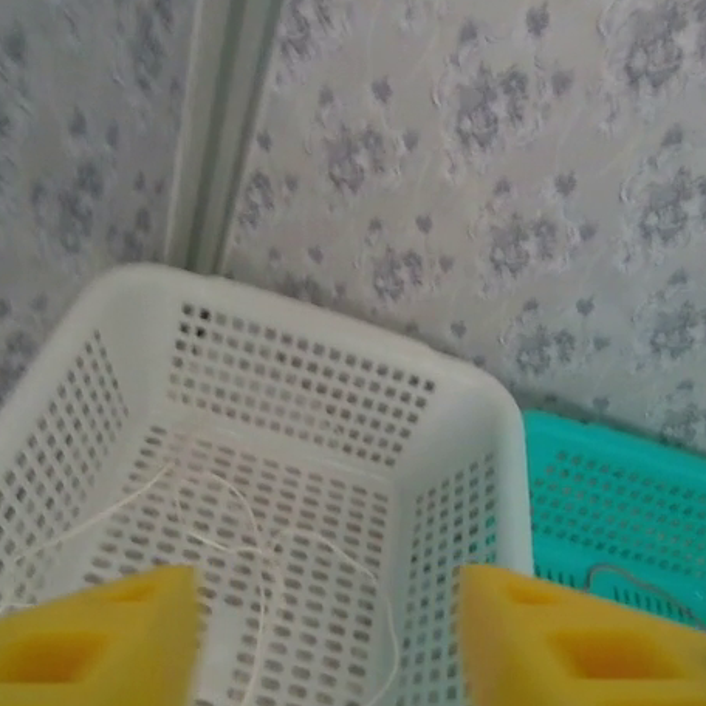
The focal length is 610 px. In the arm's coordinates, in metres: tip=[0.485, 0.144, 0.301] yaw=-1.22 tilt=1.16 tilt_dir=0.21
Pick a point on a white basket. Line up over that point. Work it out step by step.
White basket: at (364, 438)
Going straight down, the gripper lands: below the picture
Error right in the picture ≈ 0.102 m
Error up in the picture ≈ 0.196 m
Picture right, in the arm's axes = (cos(yaw), sin(yaw)) = (cos(-1.22), sin(-1.22)) = (0.344, -0.939)
Picture up, in the arm's axes = (-sin(yaw), cos(yaw)) = (0.939, 0.344)
Move = error right × picture right + error up × picture up = 0.102 × (0.344, -0.939) + 0.196 × (0.939, 0.344) = (0.219, -0.028) m
Goal = tip + move = (0.485, 0.144) + (0.219, -0.028) = (0.704, 0.116) m
Distance to move = √(0.219² + (-0.028)²) = 0.221 m
Already lined up (within 0.02 m)? 0.221 ≥ 0.02, so no
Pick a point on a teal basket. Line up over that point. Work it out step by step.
Teal basket: at (677, 536)
Going straight down, the gripper lands: below the picture
Error right in the picture ≈ 0.329 m
Error up in the picture ≈ 0.148 m
Picture right, in the arm's axes = (cos(yaw), sin(yaw)) = (cos(-1.22), sin(-1.22)) = (0.344, -0.939)
Picture up, in the arm's axes = (-sin(yaw), cos(yaw)) = (0.939, 0.344)
Move = error right × picture right + error up × picture up = 0.329 × (0.344, -0.939) + 0.148 × (0.939, 0.344) = (0.252, -0.258) m
Goal = tip + move = (0.485, 0.144) + (0.252, -0.258) = (0.737, -0.114) m
Distance to move = √(0.252² + (-0.258)²) = 0.361 m
Already lined up (within 0.02 m)? 0.361 ≥ 0.02, so no
